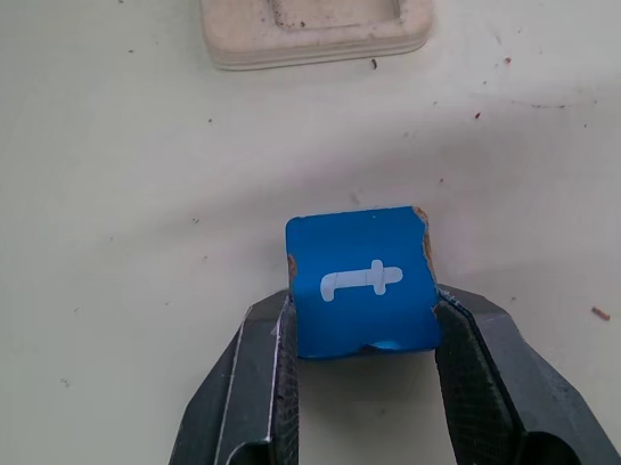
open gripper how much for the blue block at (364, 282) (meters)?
0.030 meters
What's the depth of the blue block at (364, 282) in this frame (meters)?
0.094 meters
